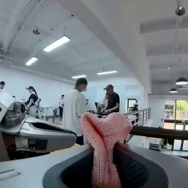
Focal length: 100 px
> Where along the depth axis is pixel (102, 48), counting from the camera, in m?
Close to 4.40 m.
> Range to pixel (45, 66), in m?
The depth is 6.06 m.
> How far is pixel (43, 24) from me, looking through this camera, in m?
Depth: 2.88 m.
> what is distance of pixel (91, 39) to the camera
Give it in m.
It's roughly 3.78 m from the lens.
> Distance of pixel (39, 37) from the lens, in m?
I'd estimate 3.64 m.
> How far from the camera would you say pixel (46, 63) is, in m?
6.10 m from the camera.
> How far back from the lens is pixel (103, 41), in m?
The depth is 1.43 m.
